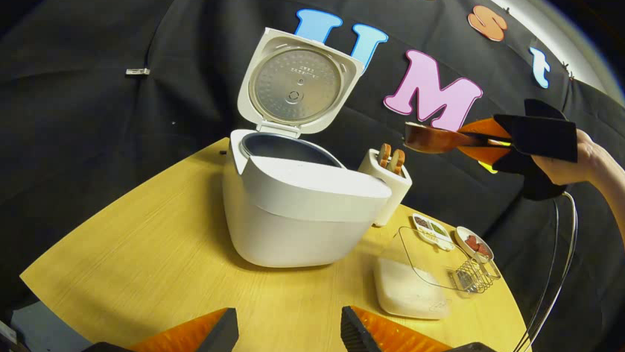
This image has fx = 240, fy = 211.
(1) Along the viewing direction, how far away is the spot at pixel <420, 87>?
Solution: Around 75.0 cm
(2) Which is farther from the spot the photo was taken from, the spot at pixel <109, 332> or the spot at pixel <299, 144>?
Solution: The spot at pixel <299, 144>
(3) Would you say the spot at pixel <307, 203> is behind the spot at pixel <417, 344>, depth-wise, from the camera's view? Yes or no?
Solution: Yes
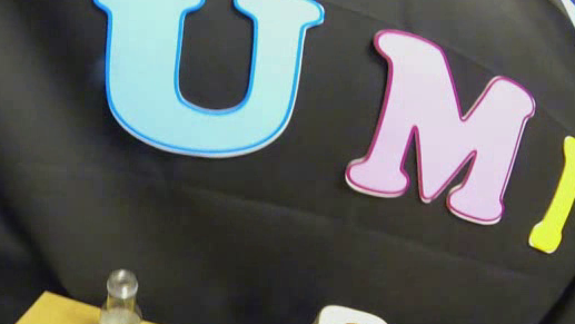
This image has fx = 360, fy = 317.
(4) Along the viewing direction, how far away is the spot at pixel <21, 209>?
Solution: Around 45.5 cm
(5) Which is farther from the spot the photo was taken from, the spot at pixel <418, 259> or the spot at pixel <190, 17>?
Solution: The spot at pixel <418, 259>
